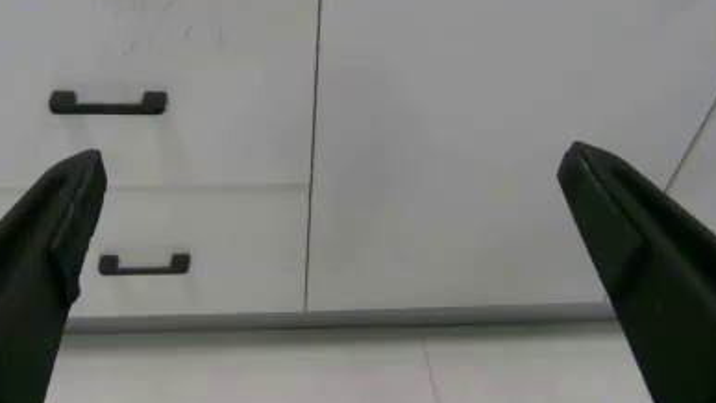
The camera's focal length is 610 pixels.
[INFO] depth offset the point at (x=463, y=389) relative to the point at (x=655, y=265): 715 millimetres
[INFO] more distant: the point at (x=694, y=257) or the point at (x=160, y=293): the point at (x=160, y=293)
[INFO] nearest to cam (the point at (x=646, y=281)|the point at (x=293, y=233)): the point at (x=646, y=281)
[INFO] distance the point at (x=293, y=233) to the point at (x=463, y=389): 337 millimetres
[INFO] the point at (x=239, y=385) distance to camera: 781 millimetres
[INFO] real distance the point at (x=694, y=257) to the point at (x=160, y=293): 672 millimetres
